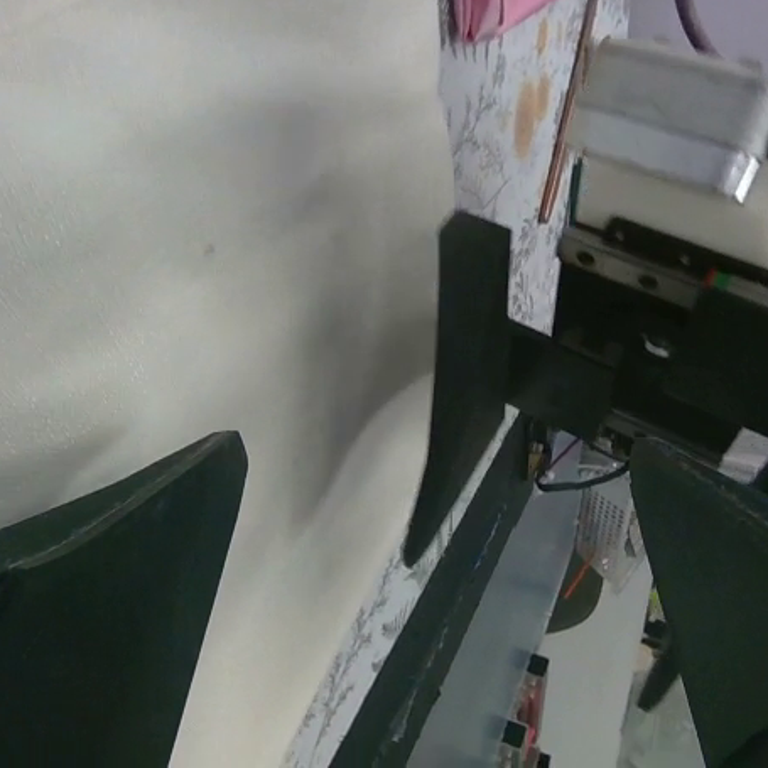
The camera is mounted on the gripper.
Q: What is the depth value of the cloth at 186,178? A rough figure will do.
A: 16 cm
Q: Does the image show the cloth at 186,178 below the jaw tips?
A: no
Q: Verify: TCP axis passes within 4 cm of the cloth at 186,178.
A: no
